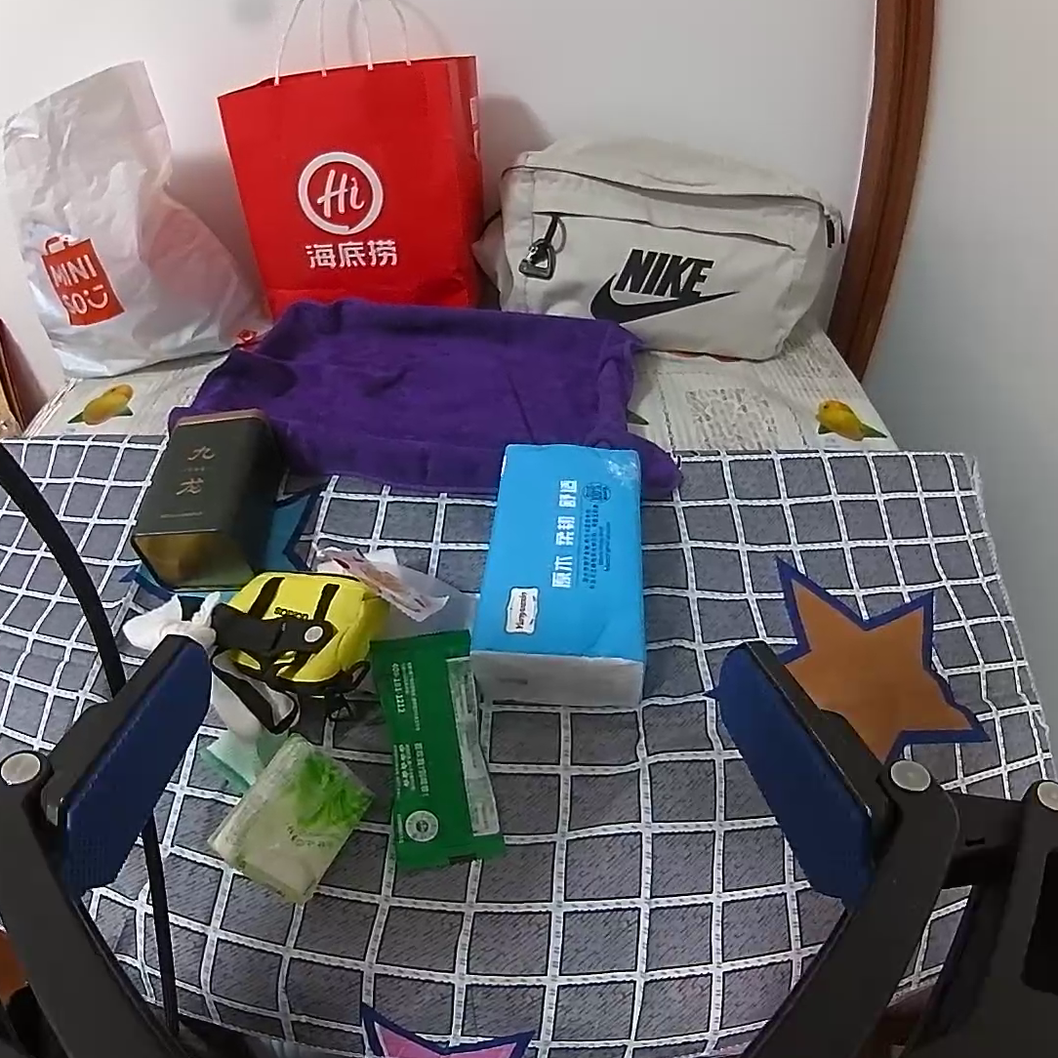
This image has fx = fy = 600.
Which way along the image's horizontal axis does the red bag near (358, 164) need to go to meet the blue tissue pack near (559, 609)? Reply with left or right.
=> right
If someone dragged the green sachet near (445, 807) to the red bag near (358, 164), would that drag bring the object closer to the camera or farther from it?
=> farther
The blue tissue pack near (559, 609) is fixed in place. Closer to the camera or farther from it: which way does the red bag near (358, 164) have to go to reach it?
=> closer
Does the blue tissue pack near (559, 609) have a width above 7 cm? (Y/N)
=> Y
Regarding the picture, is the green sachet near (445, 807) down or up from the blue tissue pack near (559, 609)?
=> down
